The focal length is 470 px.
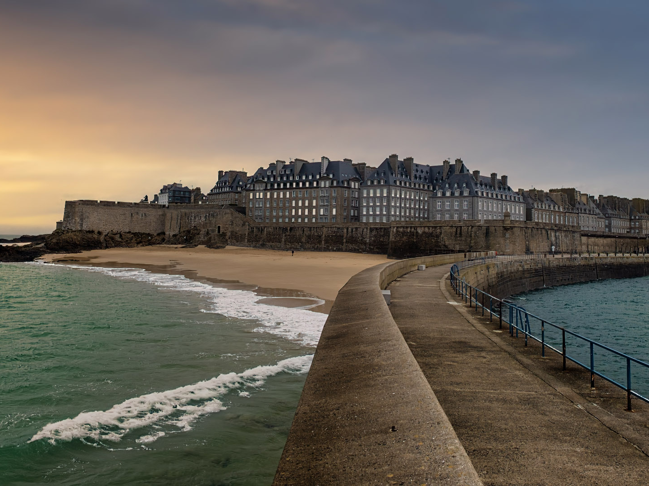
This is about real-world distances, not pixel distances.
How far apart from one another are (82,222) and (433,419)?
279 ft

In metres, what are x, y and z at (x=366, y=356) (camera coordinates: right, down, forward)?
(0.64, 1.71, 6.97)

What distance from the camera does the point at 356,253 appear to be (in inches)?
2551

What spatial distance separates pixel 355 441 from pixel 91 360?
38.9 ft

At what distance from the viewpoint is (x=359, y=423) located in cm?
470

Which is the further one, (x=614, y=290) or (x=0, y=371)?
(x=614, y=290)

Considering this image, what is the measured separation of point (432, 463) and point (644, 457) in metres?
2.92

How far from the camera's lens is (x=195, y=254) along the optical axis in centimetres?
6726

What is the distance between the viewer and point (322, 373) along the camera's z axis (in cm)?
665

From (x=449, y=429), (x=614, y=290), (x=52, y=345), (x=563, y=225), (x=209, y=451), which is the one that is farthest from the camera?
(x=563, y=225)

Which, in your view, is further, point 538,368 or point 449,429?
point 538,368

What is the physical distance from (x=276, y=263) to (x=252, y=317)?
30.6m

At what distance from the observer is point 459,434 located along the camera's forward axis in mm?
5316

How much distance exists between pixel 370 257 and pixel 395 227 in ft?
17.3

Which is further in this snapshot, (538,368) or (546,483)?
(538,368)

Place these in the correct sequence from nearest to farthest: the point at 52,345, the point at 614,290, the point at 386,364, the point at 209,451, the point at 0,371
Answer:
the point at 386,364 → the point at 209,451 → the point at 0,371 → the point at 52,345 → the point at 614,290

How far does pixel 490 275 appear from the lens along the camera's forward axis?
31.6m

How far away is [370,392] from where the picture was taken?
17.9 ft

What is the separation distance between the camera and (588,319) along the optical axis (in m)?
24.5

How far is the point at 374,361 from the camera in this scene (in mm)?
6629

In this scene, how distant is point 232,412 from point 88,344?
8748 millimetres

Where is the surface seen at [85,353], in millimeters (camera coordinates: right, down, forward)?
(-7151, 3340, 14752)

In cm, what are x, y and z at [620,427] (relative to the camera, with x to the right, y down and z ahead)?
(366, 230, 547)
